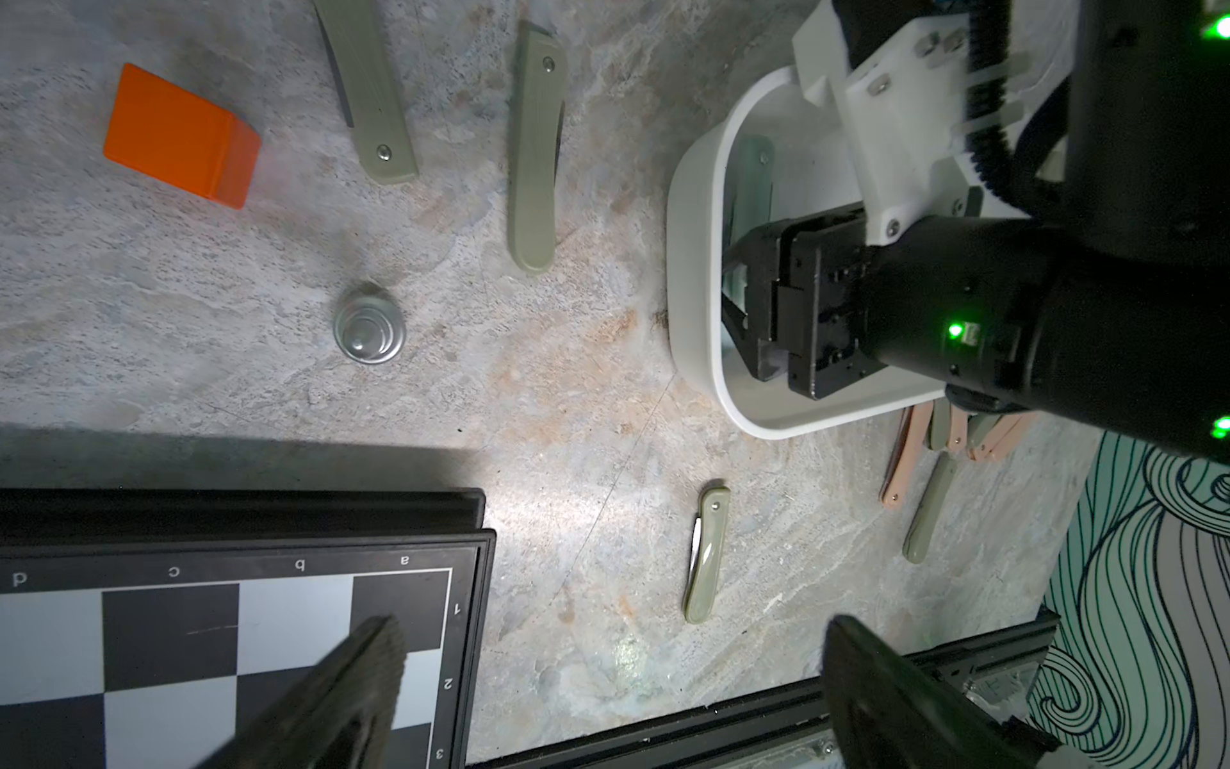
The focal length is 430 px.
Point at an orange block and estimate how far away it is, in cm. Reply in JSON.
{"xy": [173, 134], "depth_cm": 14.2}
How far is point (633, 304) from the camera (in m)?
0.251
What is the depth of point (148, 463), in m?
0.180
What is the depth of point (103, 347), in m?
0.167
